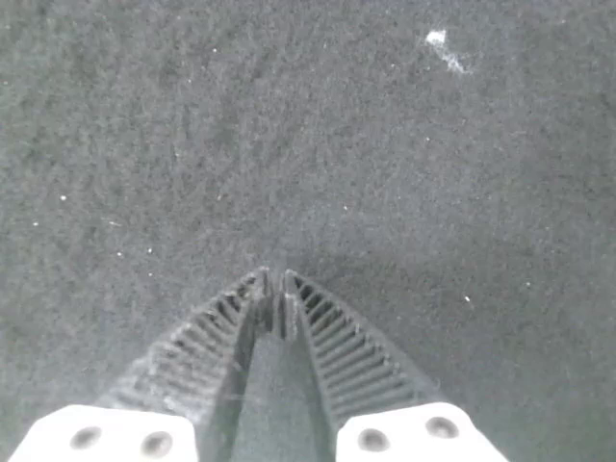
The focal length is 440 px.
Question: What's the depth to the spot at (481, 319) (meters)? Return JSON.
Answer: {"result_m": 0.131}

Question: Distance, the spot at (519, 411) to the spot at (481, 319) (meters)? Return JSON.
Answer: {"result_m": 0.029}

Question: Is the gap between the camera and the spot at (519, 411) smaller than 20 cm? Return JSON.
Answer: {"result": true}

